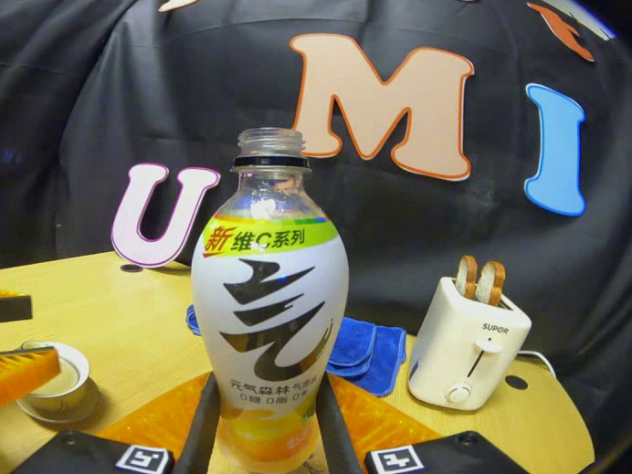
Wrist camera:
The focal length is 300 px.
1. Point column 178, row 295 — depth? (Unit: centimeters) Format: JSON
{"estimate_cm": 48.6}
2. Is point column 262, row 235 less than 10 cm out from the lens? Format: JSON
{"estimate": true}
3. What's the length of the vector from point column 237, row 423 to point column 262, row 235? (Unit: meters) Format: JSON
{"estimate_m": 0.097}
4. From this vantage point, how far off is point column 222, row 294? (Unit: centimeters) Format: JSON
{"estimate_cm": 8.2}
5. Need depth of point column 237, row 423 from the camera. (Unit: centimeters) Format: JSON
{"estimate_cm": 10.0}
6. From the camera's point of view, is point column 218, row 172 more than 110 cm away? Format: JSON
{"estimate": false}
